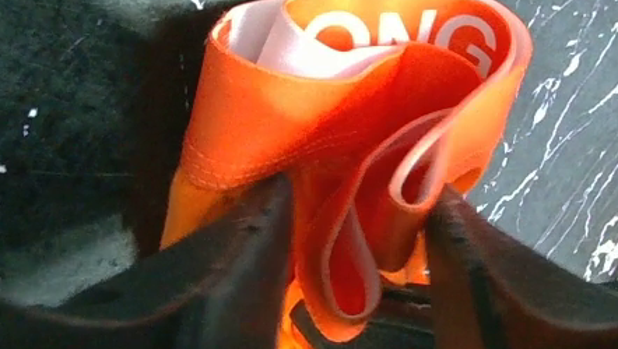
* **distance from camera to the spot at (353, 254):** 13.8 cm
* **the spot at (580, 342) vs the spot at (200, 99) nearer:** The spot at (580, 342)
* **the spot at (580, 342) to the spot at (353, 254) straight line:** 9.4 cm
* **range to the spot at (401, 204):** 12.6 cm
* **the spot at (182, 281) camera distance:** 8.6 cm
